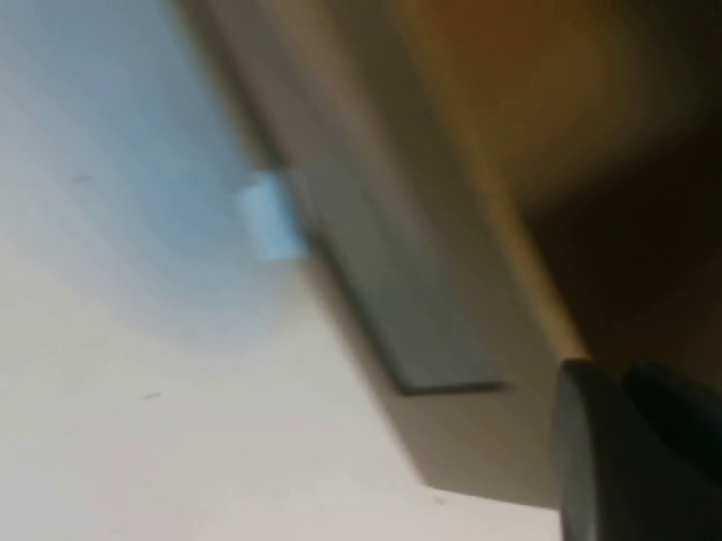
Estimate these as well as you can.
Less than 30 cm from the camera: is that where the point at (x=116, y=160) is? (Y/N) N.
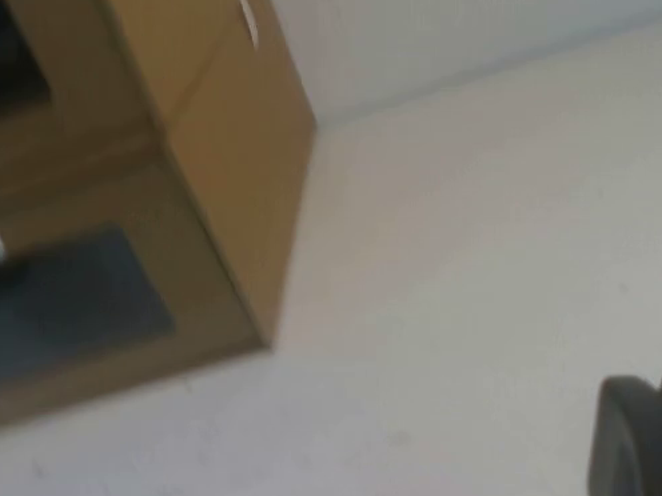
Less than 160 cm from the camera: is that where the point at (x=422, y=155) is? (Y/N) Y.
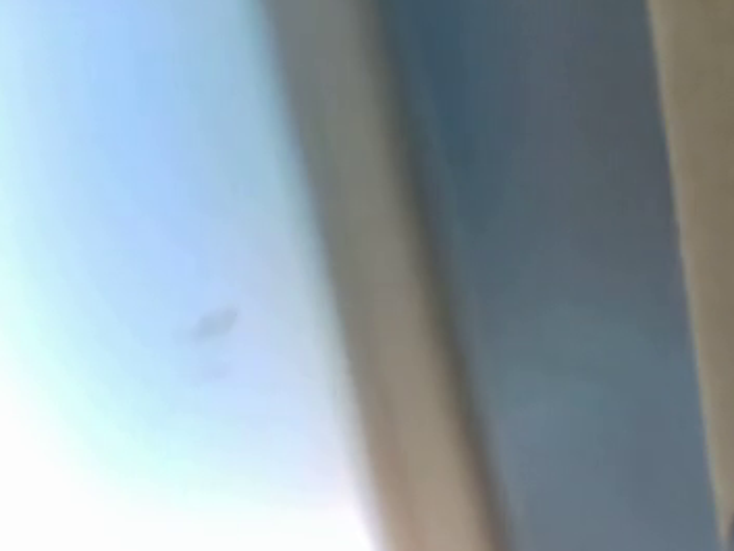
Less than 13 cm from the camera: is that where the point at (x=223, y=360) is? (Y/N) N.
